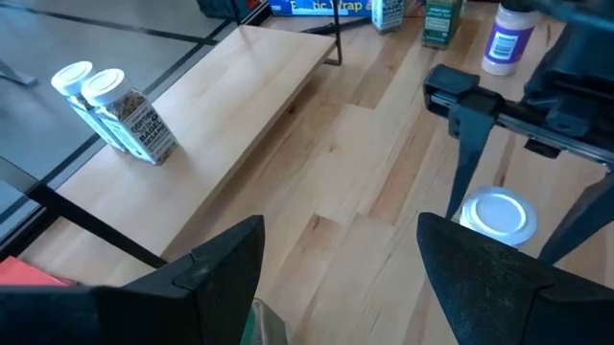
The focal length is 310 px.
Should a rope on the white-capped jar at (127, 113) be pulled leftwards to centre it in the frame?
No
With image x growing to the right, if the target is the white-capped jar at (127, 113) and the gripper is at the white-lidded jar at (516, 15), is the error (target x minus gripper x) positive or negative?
Negative
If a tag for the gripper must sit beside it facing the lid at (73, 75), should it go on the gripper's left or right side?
Left
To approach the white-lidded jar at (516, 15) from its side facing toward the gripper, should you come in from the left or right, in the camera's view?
Left
